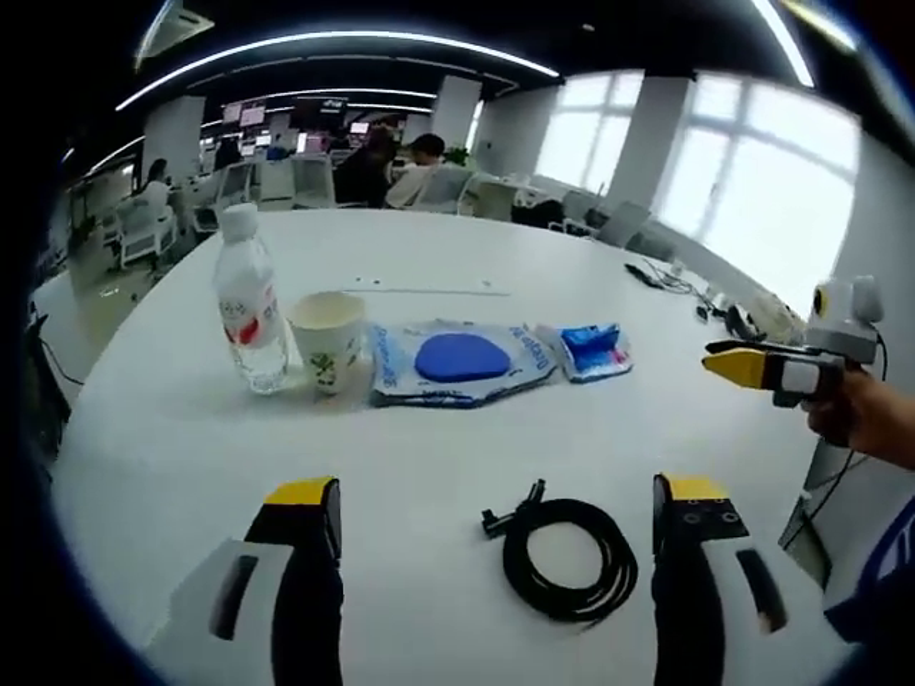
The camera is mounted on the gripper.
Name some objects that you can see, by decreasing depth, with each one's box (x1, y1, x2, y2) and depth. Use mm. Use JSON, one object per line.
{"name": "white office chair", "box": [257, 159, 296, 203], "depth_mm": 3427}
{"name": "white office chair", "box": [549, 190, 608, 239], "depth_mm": 2564}
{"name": "white office chair", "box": [623, 219, 676, 263], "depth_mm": 2101}
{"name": "white office chair", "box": [406, 164, 473, 214], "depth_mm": 1879}
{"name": "white office chair", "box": [596, 202, 651, 247], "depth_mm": 1813}
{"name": "white office chair", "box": [287, 154, 336, 209], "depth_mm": 1494}
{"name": "blue tissue packet", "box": [535, 323, 633, 383], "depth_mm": 410}
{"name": "blue and white wipes pack", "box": [367, 320, 558, 409], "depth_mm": 288}
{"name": "paper cup", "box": [287, 292, 365, 394], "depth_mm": 216}
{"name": "clear plastic water bottle", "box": [214, 203, 289, 394], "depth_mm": 193}
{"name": "coiled black cable", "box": [483, 480, 638, 623], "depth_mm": 166}

